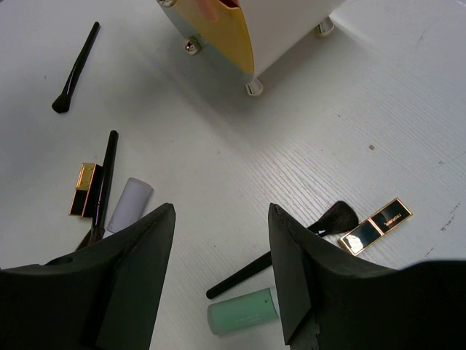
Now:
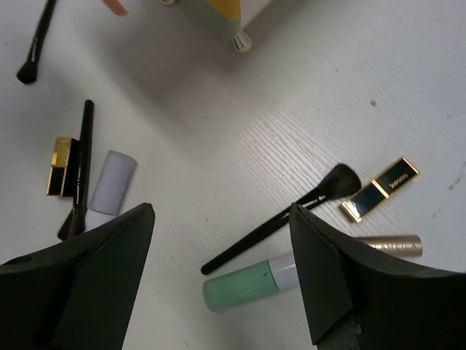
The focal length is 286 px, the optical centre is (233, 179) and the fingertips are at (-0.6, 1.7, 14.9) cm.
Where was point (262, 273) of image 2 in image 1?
[263, 300]
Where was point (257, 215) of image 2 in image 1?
[261, 245]
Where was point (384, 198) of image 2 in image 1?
[379, 236]
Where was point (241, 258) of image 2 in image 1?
[244, 285]
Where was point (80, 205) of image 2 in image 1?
[98, 226]
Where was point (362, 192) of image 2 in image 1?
[359, 229]
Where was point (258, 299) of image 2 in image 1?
[258, 325]
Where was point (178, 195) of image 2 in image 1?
[189, 221]
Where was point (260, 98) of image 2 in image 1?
[269, 137]
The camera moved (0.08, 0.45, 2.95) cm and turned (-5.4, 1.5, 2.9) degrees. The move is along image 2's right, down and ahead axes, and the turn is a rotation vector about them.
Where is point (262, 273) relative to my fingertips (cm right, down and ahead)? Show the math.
Match in image 1: (263, 300)
Lens distortion: small
With the camera's turn undone = (263, 300) rotated by (5.4, -1.5, -2.9) degrees = (260, 268)
Parallax in y = 268 − 273 = -5 px, too small to triangulate
Depth by eye ≈ 27.3 cm
Right of the camera = (x − centre x) × depth ÷ focal length = (262 − 233) × 27.3 ÷ 286 = 2.8 cm
Down from the camera = (y − centre y) × depth ÷ focal length = (273 − 179) × 27.3 ÷ 286 = 9.0 cm
From the fingertips = (right, down, depth) − fingertips = (2.8, 9.0, 27.3) − (-0.6, 1.7, 14.9) = (3.4, 7.3, 12.4) cm
Would closing now pinch that exact spot? no
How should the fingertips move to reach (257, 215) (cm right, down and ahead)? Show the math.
Match in image 1: (261, 245)
Lens distortion: small
With the camera's turn undone = (261, 245) rotated by (5.4, -1.5, -2.9) degrees = (256, 216)
Parallax in x = 256 − 257 = -1 px, too small to triangulate
Depth by eye ≈ 31.0 cm
Right of the camera = (x − centre x) × depth ÷ focal length = (257 − 233) × 31.0 ÷ 286 = 2.6 cm
Down from the camera = (y − centre y) × depth ÷ focal length = (215 − 179) × 31.0 ÷ 286 = 3.9 cm
From the fingertips = (right, down, depth) − fingertips = (2.6, 3.9, 31.0) − (-0.6, 1.7, 14.9) = (3.2, 2.2, 16.1) cm
Would closing now pinch that exact spot? no
